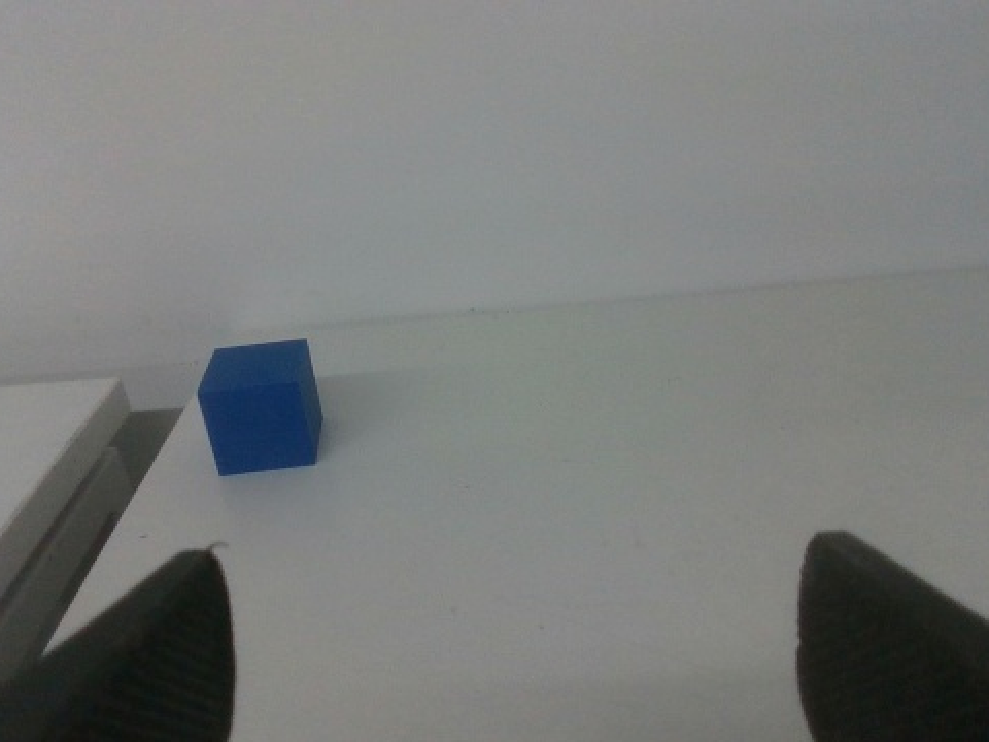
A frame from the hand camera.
How far are you from the blue cube? Measure from the fingertips.
A. 85 millimeters
B. 225 millimeters
C. 138 millimeters
D. 366 millimeters

D.

What distance along the pointing axis separates the jaws from the grey raised ledge?
A. 148 millimeters
B. 609 millimeters
C. 1235 millimeters
D. 300 millimeters

D.

